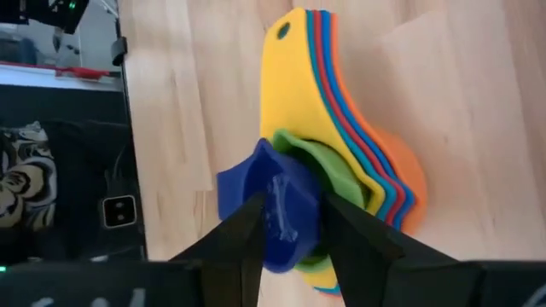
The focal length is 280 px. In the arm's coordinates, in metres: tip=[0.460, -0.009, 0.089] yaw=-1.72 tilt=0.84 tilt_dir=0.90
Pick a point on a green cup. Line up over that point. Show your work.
Green cup: pixel (336, 174)
Spot straight below the gripper: (296, 201)
Error right in the picture ≈ 0.012 m
Error up in the picture ≈ 0.011 m
Picture right, in the arm's axes = (cos(yaw), sin(yaw)) = (cos(-1.72), sin(-1.72)) = (-0.149, -0.989)
Picture up, in the arm's axes = (-sin(yaw), cos(yaw)) = (0.989, -0.149)
Move = error right * picture right + error up * picture up = 0.012 * (-0.149, -0.989) + 0.011 * (0.989, -0.149) = (0.009, -0.014) m
New position = tip + move = (0.460, -0.009) + (0.009, -0.014) = (0.469, -0.023) m
Distance to move = sqrt(0.009^2 + (-0.014)^2) = 0.017 m
Lined up already (within 0.02 m)? 0.017 < 0.02, so yes
